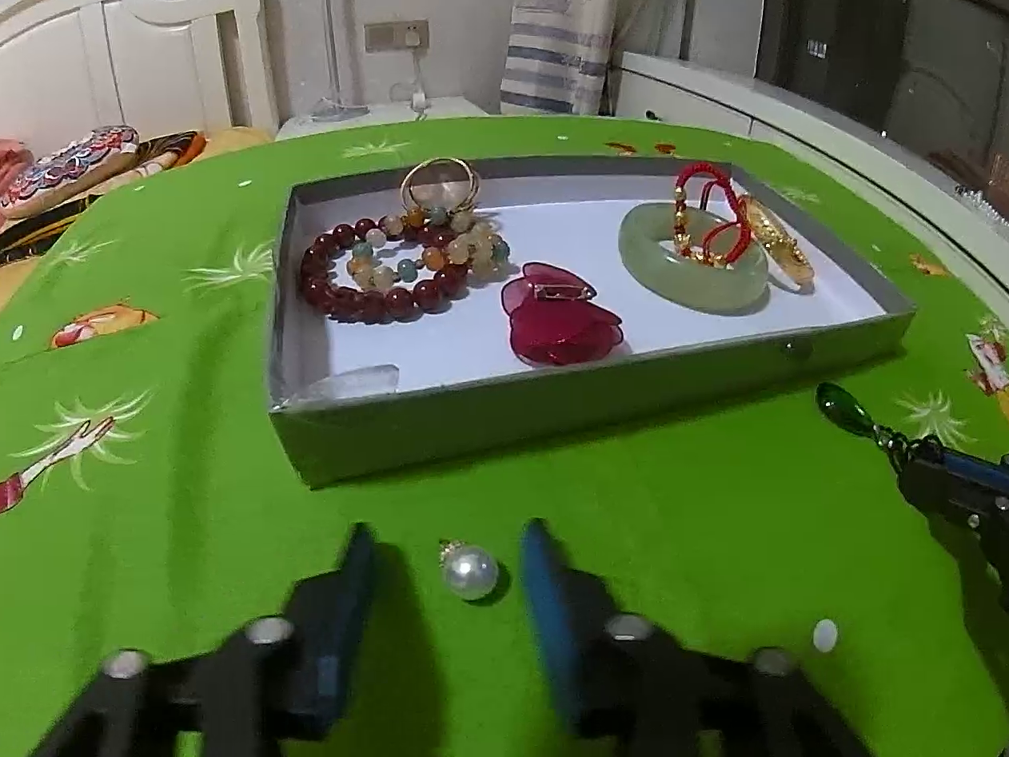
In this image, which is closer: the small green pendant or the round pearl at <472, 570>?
The round pearl
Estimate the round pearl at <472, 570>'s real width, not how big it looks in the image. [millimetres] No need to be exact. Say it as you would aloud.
Fourteen millimetres
